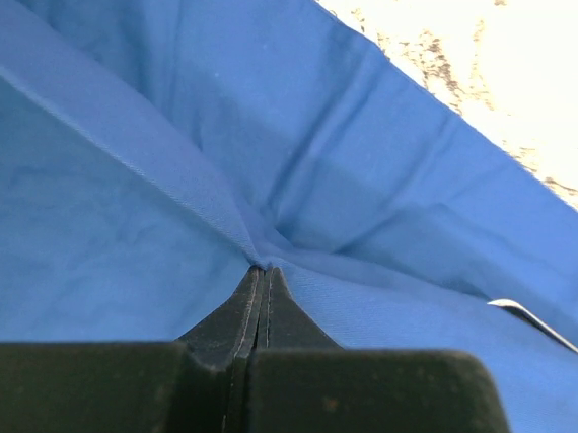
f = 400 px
The camera's distance to the spot at (343, 98) comes out to 31.6cm.
In this image, the depth of the spot at (528, 21) is roughly 33.8cm.
The camera is separated from the spot at (433, 99) by 33.0cm.
The camera sees the spot at (185, 63) at a depth of 29.2cm.
The photo places the spot at (278, 91) at a depth of 30.7cm.
distance from the spot at (433, 99) to the spot at (185, 63) is roughly 20.0cm
The range from the camera to the spot at (532, 73) is 34.4cm.
The spot at (491, 49) lies at roughly 33.5cm from the camera.
